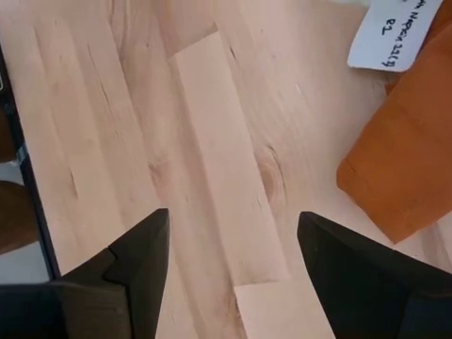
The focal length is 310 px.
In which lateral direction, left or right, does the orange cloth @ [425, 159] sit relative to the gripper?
Right
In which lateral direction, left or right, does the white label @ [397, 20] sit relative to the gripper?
Right
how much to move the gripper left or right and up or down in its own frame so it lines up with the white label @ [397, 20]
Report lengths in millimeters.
Right by 99 mm and up by 76 mm
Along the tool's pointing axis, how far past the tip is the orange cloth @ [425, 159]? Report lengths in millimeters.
50 mm
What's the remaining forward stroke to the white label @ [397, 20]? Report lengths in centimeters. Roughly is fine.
9 cm
